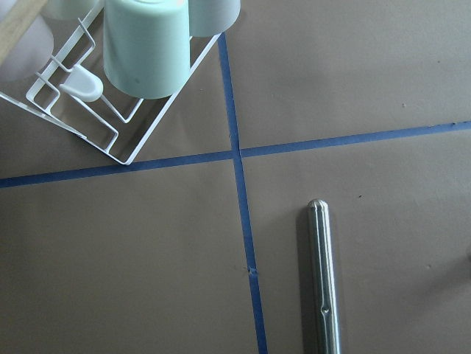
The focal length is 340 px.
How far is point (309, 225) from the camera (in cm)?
38.1
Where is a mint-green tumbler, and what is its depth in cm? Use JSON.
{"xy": [146, 32], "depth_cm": 24.5}
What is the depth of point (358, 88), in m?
0.404
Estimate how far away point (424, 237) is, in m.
0.399
